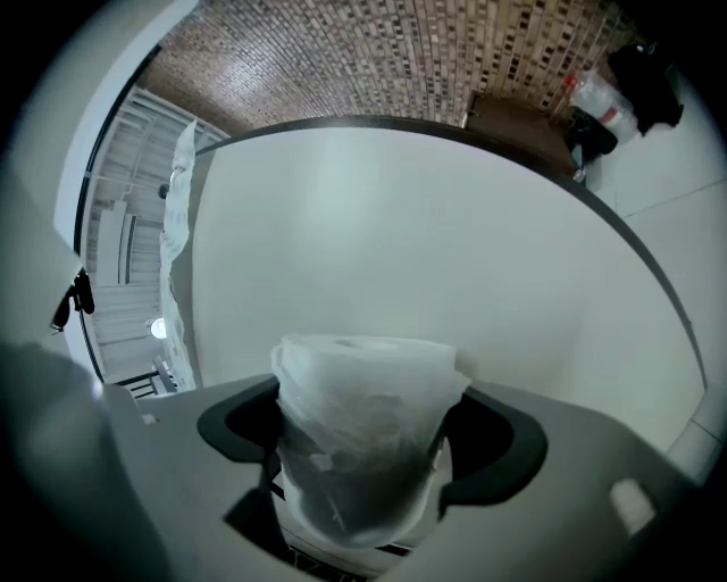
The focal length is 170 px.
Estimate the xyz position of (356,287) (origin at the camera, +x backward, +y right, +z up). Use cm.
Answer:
(-14.0, -0.6, 0.3)

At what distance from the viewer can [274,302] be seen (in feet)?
0.58

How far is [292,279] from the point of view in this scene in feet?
0.54

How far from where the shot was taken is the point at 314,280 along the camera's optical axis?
15.4cm

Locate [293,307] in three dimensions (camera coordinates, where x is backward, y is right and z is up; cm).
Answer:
(-16.8, -7.2, -1.8)

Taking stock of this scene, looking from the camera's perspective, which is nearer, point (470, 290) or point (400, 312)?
point (470, 290)

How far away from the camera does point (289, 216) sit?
15.6cm

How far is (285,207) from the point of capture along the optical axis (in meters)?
0.16

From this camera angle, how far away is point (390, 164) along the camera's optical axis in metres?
0.12

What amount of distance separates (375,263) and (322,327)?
0.08 m

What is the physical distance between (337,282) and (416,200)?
0.09 metres

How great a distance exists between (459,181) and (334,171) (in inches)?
4.05

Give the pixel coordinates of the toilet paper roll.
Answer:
(364, 422)

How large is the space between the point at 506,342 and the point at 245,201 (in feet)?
1.01

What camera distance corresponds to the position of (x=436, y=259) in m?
0.12

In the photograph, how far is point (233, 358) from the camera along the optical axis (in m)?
0.24

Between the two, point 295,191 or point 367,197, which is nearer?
point 367,197

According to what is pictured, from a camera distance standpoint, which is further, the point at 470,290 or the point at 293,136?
the point at 293,136
